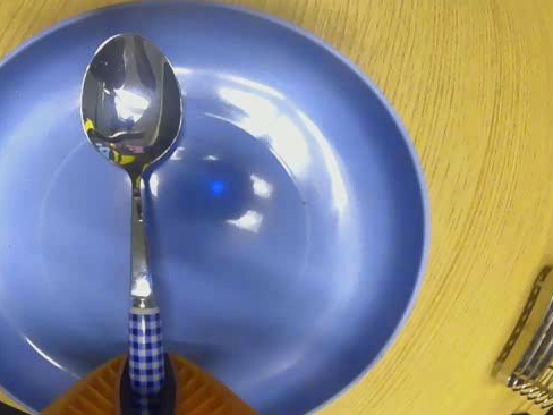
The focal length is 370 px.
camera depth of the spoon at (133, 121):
12.6 cm
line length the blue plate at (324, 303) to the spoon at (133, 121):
11.7 cm
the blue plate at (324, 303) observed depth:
15.9 cm
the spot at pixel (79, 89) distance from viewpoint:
12.6 cm
